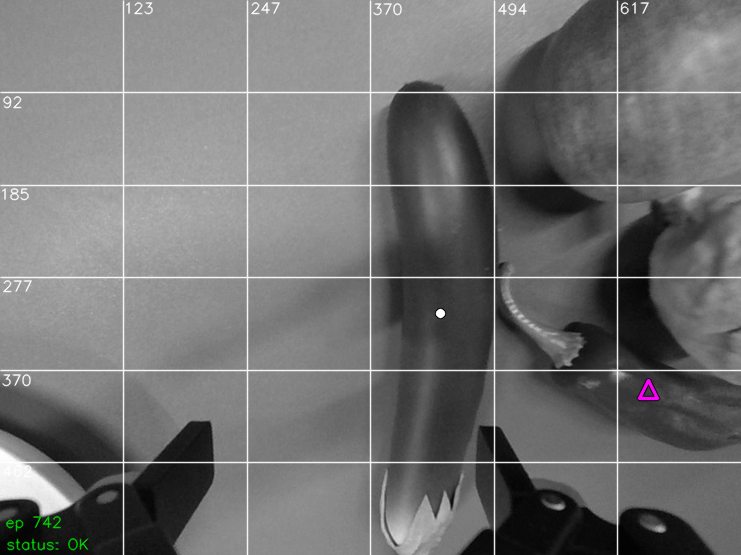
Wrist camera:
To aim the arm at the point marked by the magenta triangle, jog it 0.126m right and 0.015m up.
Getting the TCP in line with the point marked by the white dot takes 0.037m right and 0.048m up.
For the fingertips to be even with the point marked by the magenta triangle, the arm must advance 0.025m.
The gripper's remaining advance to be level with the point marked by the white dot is 0.018m.
